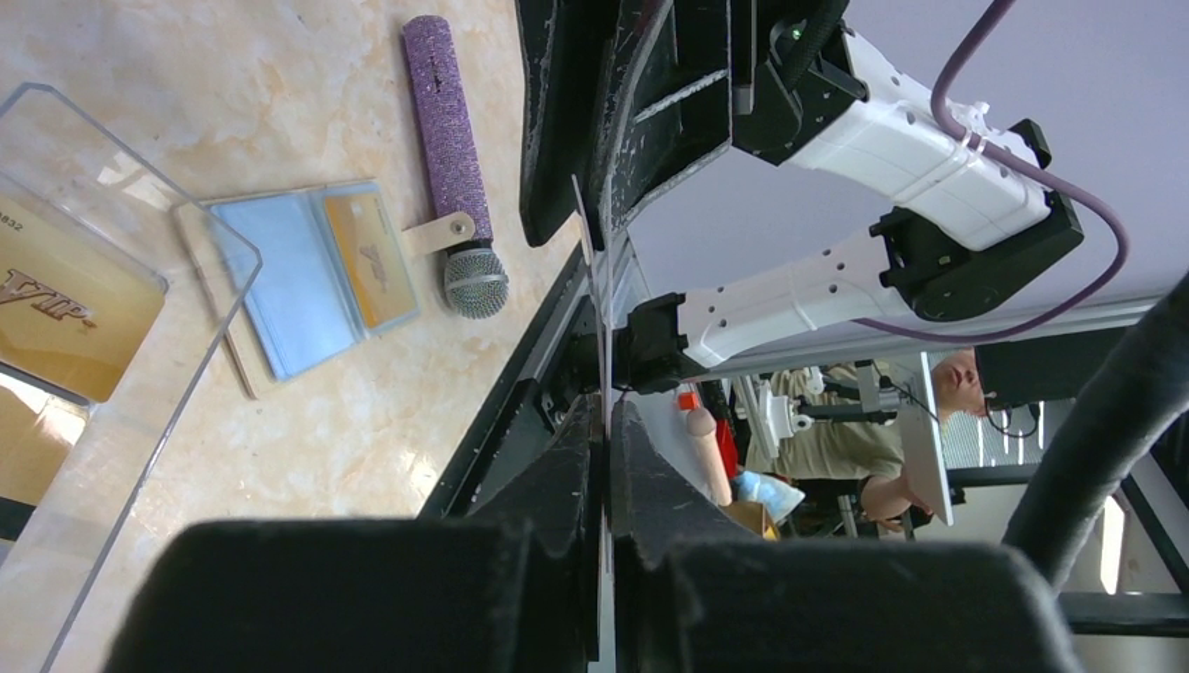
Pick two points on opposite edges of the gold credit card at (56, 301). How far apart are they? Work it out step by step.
Actual size: about 6.1 cm
Edges: (24, 370), (87, 239)
Apparent size = sqrt((87 - 24)^2 + (370 - 239)^2) = 145 px
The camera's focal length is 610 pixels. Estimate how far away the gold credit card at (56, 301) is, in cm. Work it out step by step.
Distance from the camera = focal length * actual size / apparent size = 610 * 6.1 / 145 = 25.7 cm
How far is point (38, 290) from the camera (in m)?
0.235
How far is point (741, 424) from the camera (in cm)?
156.9
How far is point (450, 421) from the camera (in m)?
0.469
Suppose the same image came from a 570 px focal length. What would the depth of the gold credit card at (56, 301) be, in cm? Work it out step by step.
Distance from the camera = focal length * actual size / apparent size = 570 * 6.1 / 145 = 24.0 cm
